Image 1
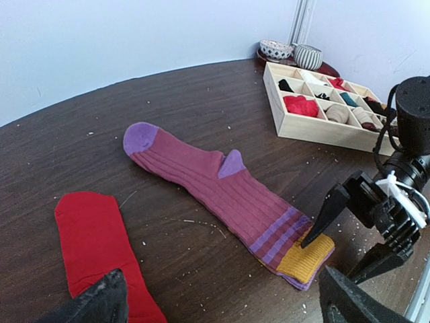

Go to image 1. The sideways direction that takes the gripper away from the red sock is right.
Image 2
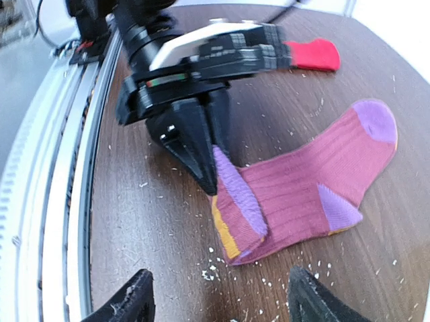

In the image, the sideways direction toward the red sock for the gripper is right.
